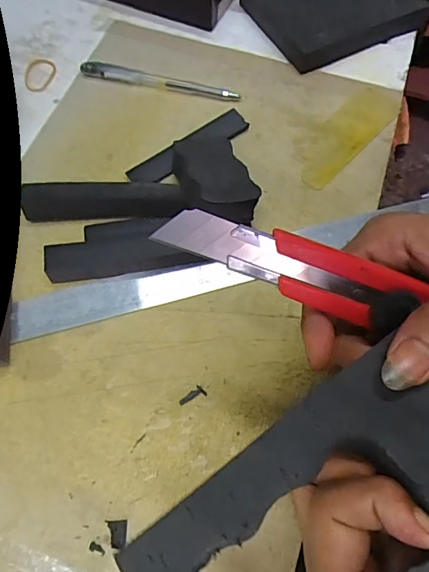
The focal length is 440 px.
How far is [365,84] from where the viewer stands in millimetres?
399

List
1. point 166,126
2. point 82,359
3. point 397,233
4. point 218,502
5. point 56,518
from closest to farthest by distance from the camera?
1. point 218,502
2. point 397,233
3. point 56,518
4. point 82,359
5. point 166,126

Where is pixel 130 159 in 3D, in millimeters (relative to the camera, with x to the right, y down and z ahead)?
(-69, -104, 361)

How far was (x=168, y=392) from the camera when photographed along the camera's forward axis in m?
0.28

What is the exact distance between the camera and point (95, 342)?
0.29m

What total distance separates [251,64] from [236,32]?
0.175 feet

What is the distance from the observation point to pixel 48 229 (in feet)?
1.08

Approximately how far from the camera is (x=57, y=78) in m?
0.41

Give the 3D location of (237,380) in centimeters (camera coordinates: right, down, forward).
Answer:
(1.5, 6.1, 28.3)

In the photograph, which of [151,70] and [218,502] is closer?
[218,502]

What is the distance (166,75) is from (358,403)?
1.128ft

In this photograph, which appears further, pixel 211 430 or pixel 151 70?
pixel 151 70

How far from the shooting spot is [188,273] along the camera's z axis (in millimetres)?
311

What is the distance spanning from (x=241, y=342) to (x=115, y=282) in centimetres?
9.7

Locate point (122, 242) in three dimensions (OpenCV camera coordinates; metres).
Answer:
(-0.065, -0.031, 0.312)

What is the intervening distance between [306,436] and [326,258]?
7.0 centimetres

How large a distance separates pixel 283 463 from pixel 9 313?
0.734ft

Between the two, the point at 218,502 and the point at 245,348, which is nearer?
the point at 218,502

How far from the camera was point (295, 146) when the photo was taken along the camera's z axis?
36.7cm

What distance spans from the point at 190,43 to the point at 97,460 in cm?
38.4

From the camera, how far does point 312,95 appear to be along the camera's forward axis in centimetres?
39.2

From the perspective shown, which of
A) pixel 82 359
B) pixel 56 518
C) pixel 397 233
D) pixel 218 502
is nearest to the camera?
pixel 218 502

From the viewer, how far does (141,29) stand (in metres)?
0.44
